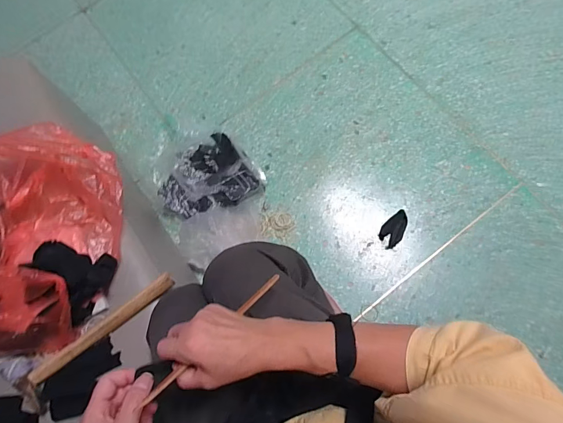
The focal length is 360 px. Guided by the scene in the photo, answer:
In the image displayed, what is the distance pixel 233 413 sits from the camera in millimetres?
503

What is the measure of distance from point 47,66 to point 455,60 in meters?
1.318

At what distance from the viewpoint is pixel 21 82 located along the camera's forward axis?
85.8 centimetres

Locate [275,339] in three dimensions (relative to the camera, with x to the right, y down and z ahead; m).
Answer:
(-0.006, 0.132, 0.376)

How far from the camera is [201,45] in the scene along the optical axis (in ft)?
3.945

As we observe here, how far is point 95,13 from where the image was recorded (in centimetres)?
127.8

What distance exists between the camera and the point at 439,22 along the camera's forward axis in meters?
1.186

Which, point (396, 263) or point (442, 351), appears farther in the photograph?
point (396, 263)

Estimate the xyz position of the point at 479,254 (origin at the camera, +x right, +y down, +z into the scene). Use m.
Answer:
(0.535, 0.117, 0.985)

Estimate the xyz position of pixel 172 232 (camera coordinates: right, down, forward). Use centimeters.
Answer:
(-30.9, 5.8, 102.7)

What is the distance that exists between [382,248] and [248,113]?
1.888 feet

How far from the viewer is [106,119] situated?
115.0cm

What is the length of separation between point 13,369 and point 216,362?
434 mm

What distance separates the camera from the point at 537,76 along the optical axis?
112.8 cm

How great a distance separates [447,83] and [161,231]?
0.971 m

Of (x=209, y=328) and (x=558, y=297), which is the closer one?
(x=209, y=328)

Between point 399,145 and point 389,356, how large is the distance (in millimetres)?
826

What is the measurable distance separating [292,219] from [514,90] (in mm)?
793

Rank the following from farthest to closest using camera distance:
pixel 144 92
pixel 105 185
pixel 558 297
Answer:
pixel 144 92
pixel 558 297
pixel 105 185

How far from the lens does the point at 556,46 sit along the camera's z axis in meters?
1.150

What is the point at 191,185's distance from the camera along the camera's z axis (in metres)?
0.986

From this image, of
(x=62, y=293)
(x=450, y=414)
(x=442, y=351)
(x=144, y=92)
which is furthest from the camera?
(x=144, y=92)

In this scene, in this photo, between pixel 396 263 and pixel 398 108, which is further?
pixel 398 108
